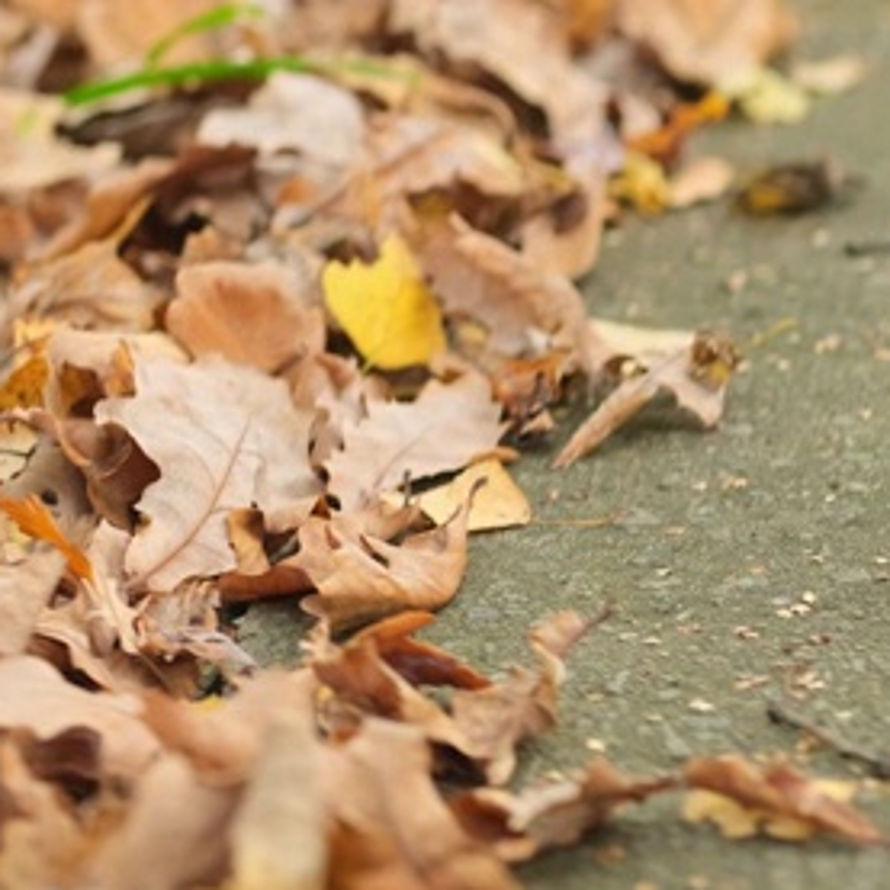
The fallen leaf at (210, 464) sits 106.9 cm from the camera.
From the viewpoint of this photo, the surface at (348, 24) is 144.7 cm away.
The distance from the camera to the leaf fragment at (387, 306) is 118.4 cm.
